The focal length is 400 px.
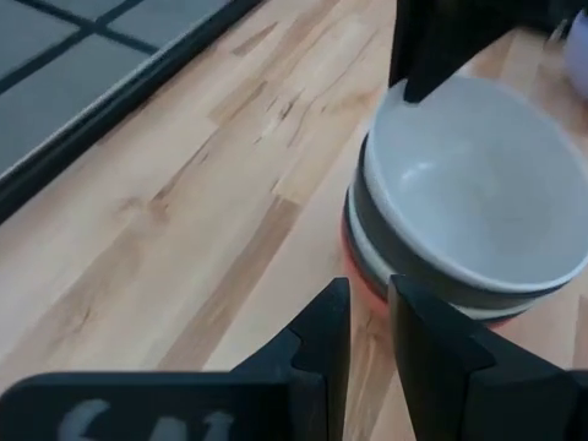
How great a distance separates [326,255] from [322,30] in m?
0.362

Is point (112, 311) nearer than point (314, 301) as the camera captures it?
No

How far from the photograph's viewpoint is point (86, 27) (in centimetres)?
201.5

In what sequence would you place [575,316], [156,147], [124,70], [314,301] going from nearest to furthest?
[314,301], [575,316], [156,147], [124,70]

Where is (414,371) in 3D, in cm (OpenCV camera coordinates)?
(2.5, 3.2, 8.0)

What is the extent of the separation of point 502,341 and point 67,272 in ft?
1.177

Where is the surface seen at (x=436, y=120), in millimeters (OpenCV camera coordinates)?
(93, -65, 252)

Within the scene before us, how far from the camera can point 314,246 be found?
1.183ft

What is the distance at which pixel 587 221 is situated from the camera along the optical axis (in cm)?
20.6

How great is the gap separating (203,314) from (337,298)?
257 millimetres

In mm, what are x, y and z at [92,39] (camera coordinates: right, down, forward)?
(-947, -854, 1963)

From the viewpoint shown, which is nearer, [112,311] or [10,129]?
[112,311]

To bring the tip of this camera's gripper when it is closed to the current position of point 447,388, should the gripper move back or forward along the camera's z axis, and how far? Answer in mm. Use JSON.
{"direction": "back", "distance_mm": 45}

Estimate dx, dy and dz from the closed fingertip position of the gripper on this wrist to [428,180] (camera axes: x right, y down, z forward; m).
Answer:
(0.071, -0.047, 0.154)

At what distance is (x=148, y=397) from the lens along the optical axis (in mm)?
36

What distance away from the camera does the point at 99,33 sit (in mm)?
1991

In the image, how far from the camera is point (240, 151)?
0.425 meters

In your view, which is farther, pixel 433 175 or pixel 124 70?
pixel 124 70

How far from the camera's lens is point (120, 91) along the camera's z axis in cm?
45.0

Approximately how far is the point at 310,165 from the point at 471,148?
18.9 centimetres

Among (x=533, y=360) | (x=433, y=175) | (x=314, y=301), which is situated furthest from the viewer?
(x=433, y=175)

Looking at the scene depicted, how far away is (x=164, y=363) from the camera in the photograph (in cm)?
30.4

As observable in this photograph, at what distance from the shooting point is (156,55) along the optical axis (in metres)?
0.491

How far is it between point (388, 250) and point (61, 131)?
0.363 meters

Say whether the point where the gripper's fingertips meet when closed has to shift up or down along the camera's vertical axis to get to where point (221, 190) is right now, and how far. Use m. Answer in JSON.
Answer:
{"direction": "up", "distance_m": 0.049}

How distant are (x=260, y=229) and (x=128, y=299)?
0.404 feet

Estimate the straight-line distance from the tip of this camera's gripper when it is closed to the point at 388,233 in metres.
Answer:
0.103
